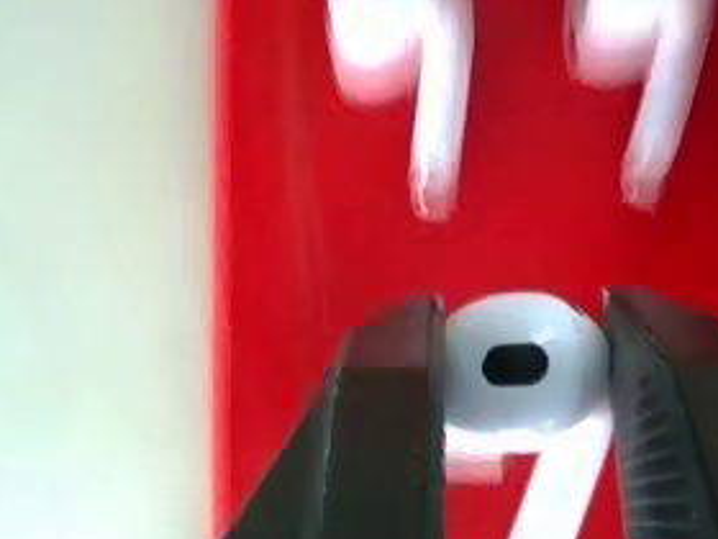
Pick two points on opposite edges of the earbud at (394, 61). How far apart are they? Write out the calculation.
Actual size ≈ 2.1 cm
Opposite edges: (335, 65), (471, 58)
Size in pixels = √((471 - 335)² + (65 - 58)²) = 136 px
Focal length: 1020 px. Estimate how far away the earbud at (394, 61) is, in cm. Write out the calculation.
Depth = focal length × actual size / size in pixels = 1020 × 2.1 / 136 = 15.8 cm
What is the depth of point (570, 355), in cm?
9.7
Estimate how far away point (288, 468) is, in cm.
7.2
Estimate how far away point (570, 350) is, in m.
0.097
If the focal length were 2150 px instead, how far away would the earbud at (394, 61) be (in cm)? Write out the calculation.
Depth = focal length × actual size / size in pixels = 2150 × 2.1 / 136 = 33.2 cm
